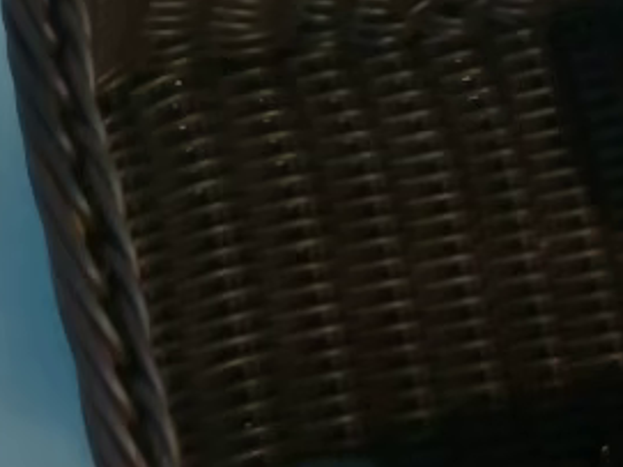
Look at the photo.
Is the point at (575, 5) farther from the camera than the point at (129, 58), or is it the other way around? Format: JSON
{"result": "point at (575, 5)"}
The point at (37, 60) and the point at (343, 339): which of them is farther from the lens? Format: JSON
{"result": "point at (343, 339)"}
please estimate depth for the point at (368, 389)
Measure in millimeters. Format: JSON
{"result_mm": 283}
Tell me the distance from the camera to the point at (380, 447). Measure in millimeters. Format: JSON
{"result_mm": 283}
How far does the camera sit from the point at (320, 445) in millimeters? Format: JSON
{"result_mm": 277}
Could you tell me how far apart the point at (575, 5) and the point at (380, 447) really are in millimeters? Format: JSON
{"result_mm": 118}
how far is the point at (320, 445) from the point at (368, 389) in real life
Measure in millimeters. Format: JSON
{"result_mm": 17}
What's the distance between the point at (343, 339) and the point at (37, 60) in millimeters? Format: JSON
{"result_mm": 111}
